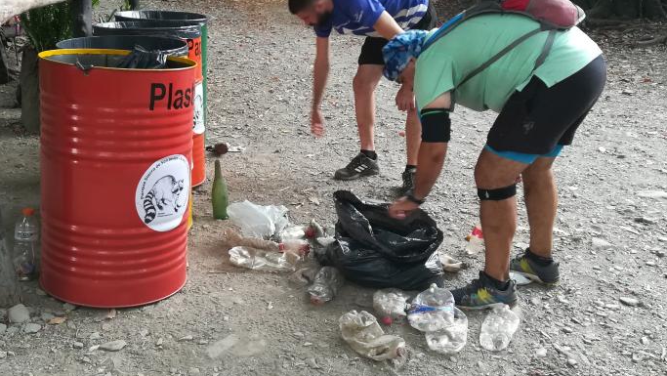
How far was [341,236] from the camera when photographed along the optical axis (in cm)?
377

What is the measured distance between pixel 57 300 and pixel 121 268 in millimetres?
373

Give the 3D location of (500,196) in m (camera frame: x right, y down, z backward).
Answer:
(0.73, 0.04, -3.26)

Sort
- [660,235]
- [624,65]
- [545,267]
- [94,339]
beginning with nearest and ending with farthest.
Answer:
[94,339]
[545,267]
[660,235]
[624,65]

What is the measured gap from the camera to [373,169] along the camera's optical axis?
5233 mm

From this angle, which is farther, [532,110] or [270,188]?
[270,188]

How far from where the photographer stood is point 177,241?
10.9 ft

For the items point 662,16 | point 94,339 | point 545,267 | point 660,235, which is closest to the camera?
point 94,339

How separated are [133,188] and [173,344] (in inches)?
26.6

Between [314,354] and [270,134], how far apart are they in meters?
3.30

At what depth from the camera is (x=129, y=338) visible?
3040 mm

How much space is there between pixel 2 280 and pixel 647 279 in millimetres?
3166

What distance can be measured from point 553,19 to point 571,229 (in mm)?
1822

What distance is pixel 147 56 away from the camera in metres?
3.19

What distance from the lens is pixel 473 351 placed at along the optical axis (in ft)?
10.5

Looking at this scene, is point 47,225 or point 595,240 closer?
point 47,225

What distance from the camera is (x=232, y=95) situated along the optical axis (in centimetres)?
738

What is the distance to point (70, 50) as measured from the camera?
3.32m

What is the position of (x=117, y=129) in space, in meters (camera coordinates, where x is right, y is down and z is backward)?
(-0.89, -0.24, -2.96)

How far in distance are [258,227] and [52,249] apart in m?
1.22

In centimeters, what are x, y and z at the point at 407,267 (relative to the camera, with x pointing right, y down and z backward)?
(36, 38, -357)

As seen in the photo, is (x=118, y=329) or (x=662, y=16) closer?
(x=118, y=329)

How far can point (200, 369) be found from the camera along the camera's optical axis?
2892 millimetres
